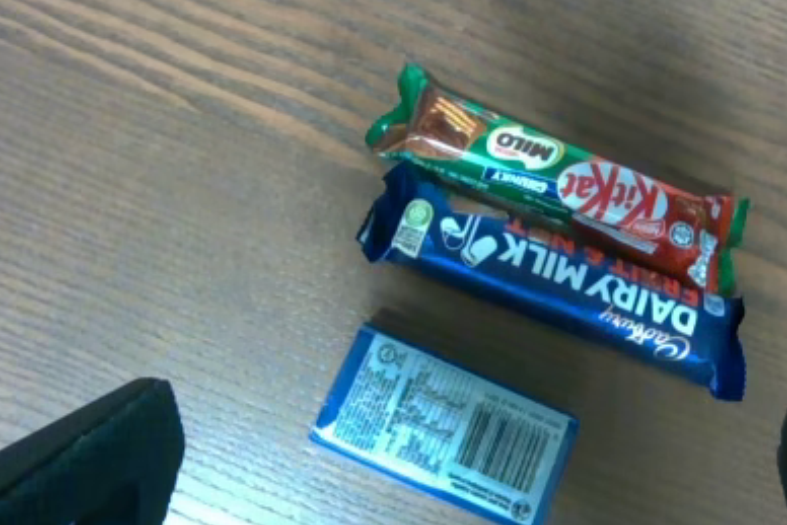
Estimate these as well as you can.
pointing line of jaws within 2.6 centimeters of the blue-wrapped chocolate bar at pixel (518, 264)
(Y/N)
N.
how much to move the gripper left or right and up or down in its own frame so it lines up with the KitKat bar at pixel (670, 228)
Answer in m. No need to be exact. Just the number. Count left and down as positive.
(-0.07, 0.04)
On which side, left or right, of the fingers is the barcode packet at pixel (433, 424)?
left
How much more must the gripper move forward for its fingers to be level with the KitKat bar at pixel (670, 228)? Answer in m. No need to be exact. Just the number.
0.13
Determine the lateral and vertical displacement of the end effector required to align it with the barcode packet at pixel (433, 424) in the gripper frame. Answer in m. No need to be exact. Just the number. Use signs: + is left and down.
(0.01, 0.08)
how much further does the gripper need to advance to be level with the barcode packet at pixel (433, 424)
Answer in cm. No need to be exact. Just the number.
8
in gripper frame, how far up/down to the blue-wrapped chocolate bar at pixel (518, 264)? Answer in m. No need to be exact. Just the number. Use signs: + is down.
0.05
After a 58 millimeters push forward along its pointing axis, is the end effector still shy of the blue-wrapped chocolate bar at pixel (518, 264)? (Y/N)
Y.
